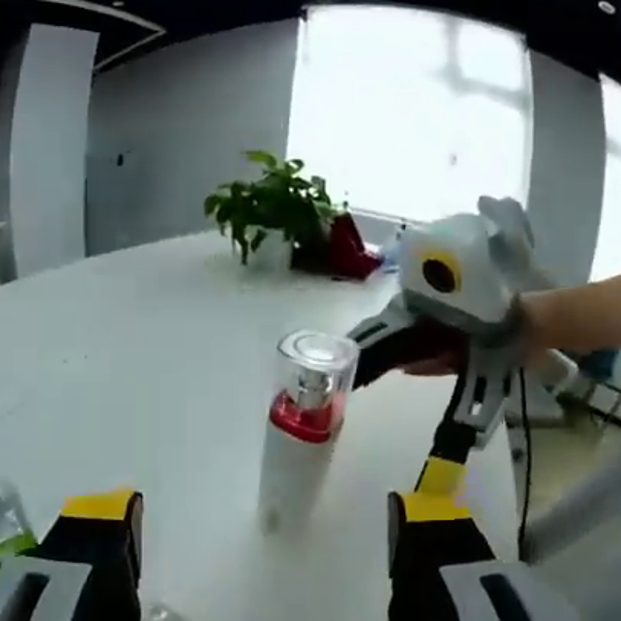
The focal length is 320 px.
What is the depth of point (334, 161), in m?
2.047
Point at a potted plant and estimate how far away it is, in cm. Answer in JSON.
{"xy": [280, 211], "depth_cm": 79.5}
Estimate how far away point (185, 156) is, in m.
2.402
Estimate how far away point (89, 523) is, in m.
0.077
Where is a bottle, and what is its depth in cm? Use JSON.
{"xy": [317, 363], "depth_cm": 15.6}
